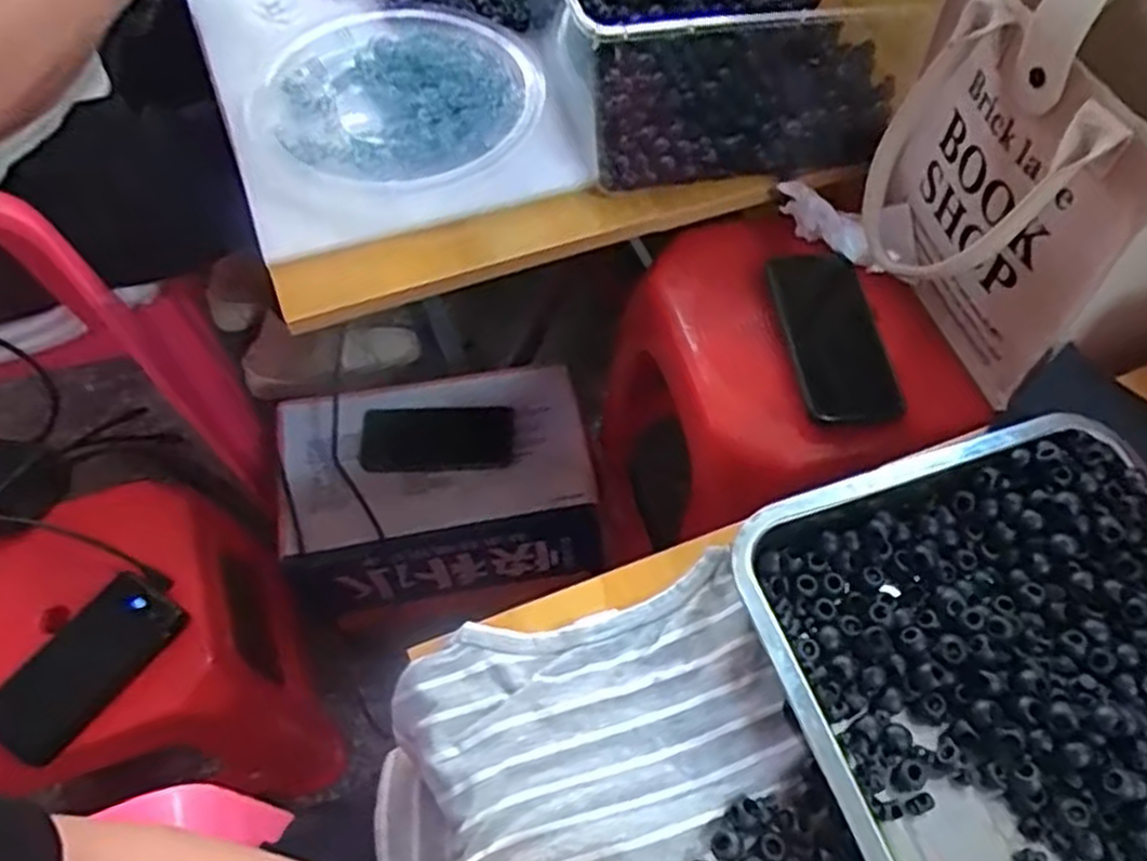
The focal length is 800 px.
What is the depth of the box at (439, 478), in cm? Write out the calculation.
Opposite edges: (281, 523), (596, 478)
True span ≈ 36.0 cm
Span in the image = sqrt((596 - 281)^2 + (523 - 478)^2) = 318 px
Distance from the camera = focal length * true span / span in the image = 800 * 36.0 / 318 = 90.6 cm
